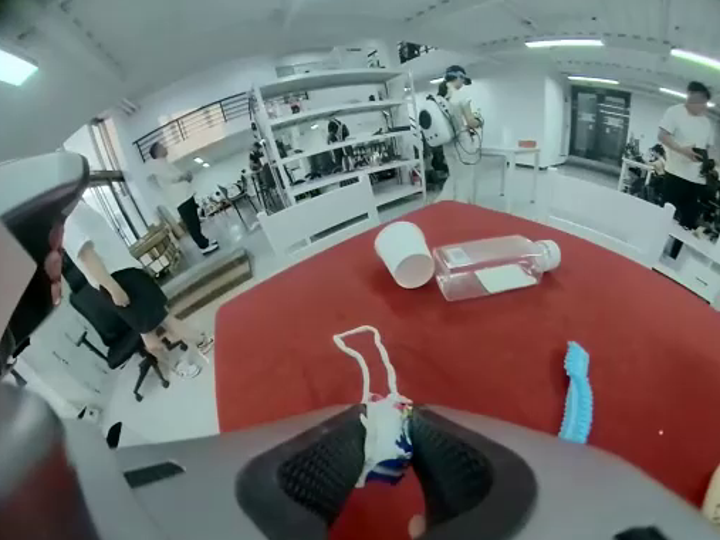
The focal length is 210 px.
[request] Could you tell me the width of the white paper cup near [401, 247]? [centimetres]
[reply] 5.6cm.
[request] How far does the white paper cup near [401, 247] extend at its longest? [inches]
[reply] 3.6in.
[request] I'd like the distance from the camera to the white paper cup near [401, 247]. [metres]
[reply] 0.253m.
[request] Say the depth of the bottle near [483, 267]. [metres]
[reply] 0.231m.
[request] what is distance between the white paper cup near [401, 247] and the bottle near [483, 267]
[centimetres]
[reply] 9.9cm.
